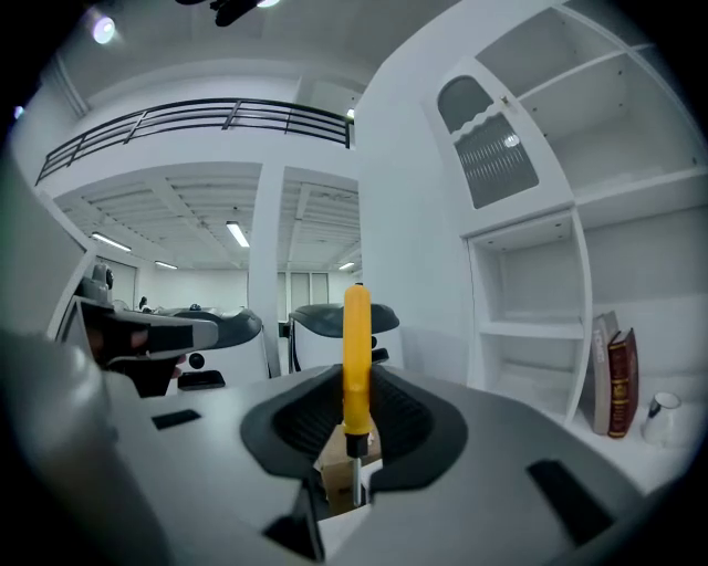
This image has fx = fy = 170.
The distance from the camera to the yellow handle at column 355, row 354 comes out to 0.11 m.
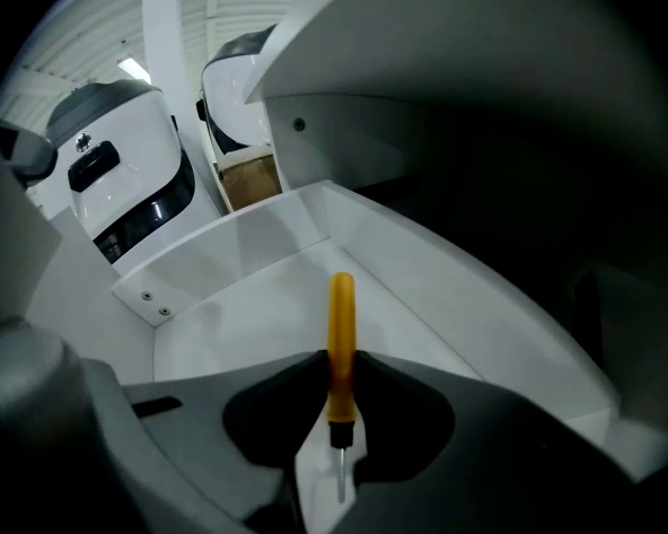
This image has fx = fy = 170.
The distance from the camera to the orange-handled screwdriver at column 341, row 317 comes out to 0.11 m.
